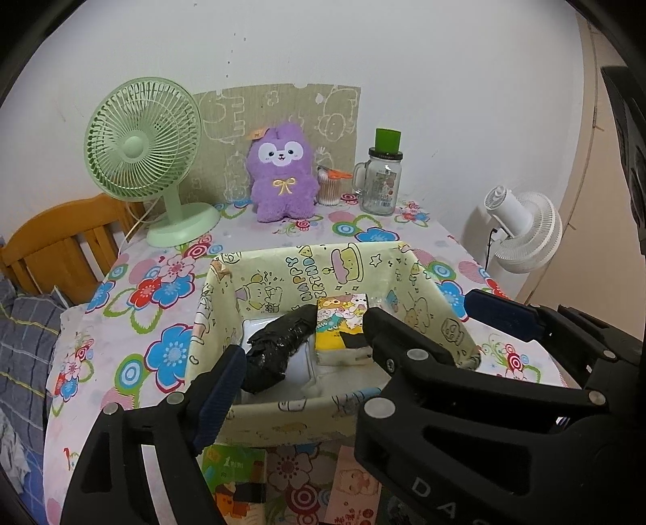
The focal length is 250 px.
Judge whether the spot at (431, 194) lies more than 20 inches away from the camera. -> yes
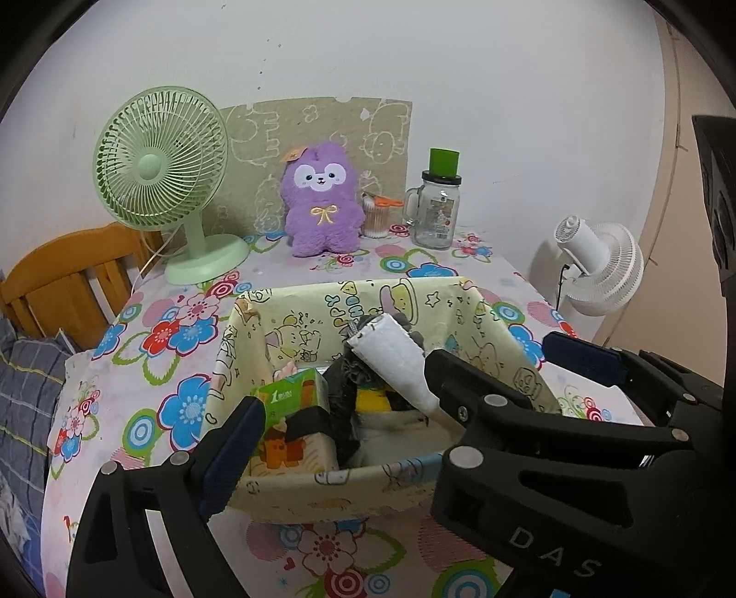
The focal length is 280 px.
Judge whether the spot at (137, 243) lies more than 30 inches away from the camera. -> no
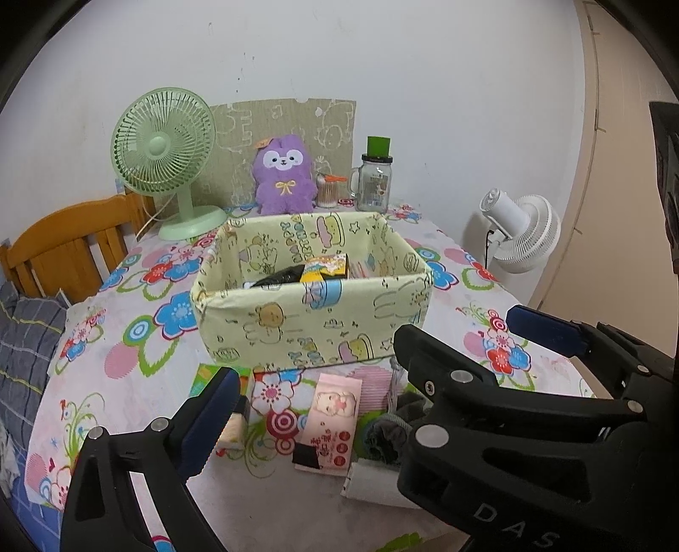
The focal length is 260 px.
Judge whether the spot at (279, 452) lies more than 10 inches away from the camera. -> no
